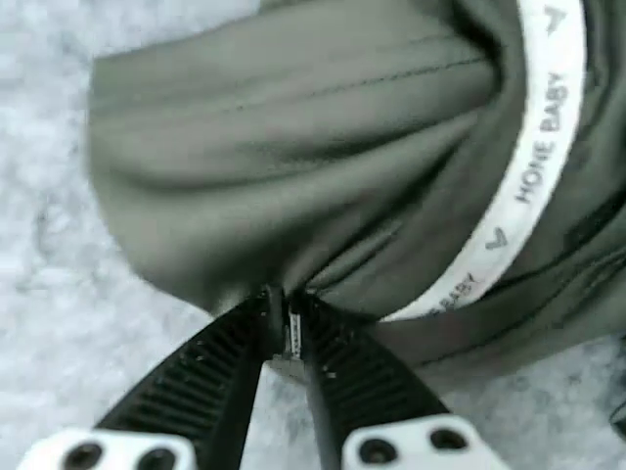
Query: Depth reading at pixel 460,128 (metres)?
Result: 0.114
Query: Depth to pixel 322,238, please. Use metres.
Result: 0.123
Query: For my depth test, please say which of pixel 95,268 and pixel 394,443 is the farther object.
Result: pixel 95,268
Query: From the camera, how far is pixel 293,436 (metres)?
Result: 0.146
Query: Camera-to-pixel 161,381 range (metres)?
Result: 0.090
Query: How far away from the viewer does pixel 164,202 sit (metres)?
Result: 0.117
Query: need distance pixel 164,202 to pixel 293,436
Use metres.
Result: 0.087
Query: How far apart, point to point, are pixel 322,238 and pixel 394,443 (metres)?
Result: 0.060
